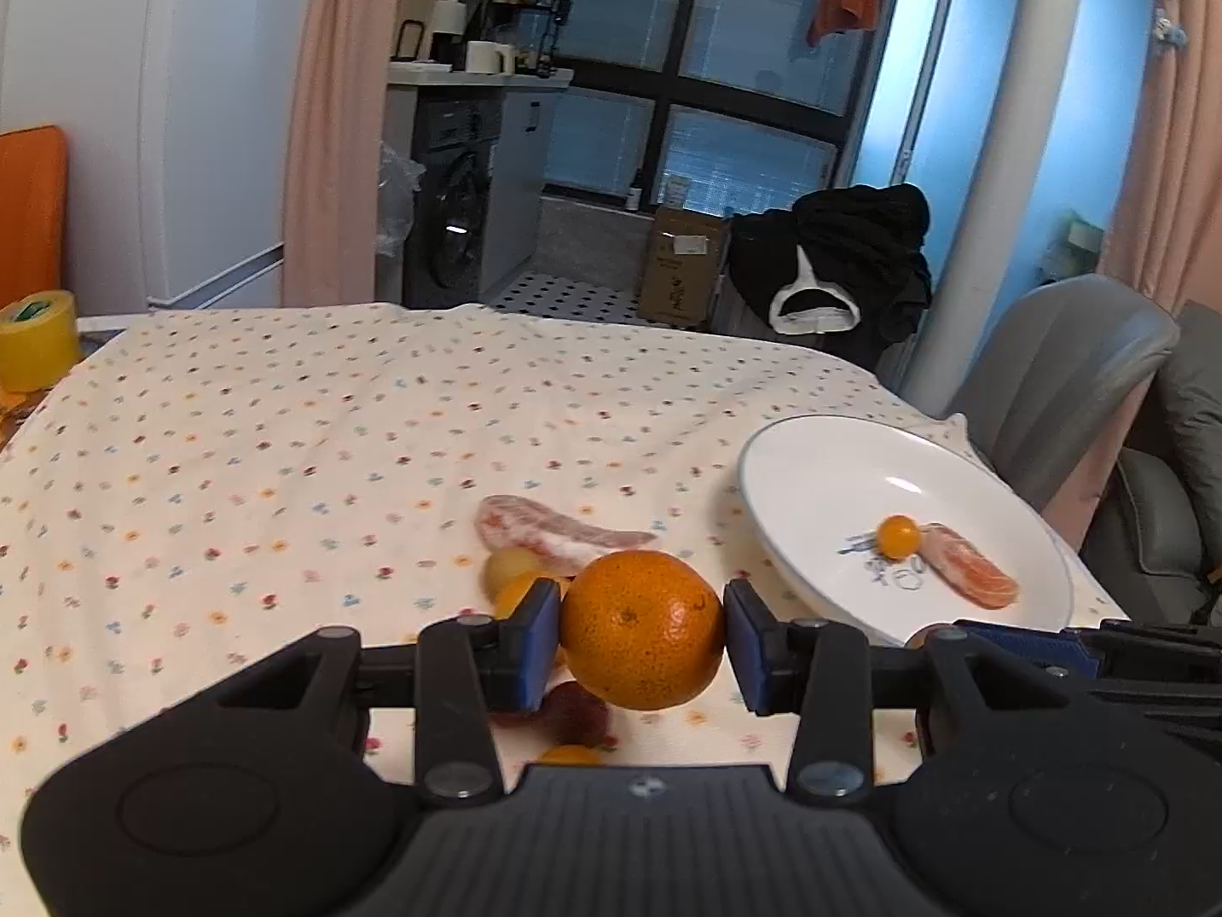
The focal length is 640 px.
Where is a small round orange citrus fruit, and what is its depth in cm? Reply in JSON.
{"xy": [639, 618], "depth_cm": 13.8}
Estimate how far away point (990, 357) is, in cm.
118.0
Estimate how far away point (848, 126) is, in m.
2.370
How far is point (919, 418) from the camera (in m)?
0.534
